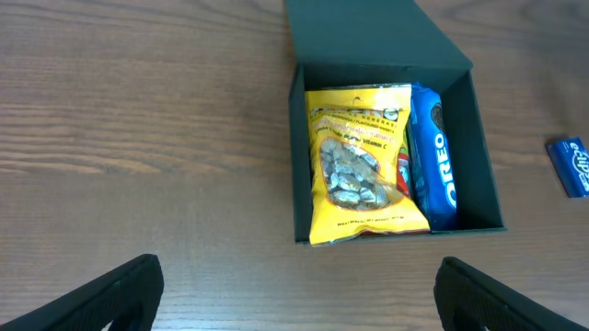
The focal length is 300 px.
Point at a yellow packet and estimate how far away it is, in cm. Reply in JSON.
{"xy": [359, 118], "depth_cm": 29.5}
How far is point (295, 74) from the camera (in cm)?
31.7
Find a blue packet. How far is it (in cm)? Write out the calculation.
Location: (434, 188)
Endpoints: (412, 159), (448, 155)
Size in pixels = √((448 - 412)² + (159 - 155)²) = 36 px
True size ≈ 3.9 cm
Depth = focal length · true size / size in pixels = 300 · 3.9 / 36 = 32.5 cm
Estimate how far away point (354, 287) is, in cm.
33.2
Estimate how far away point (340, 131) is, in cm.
28.7
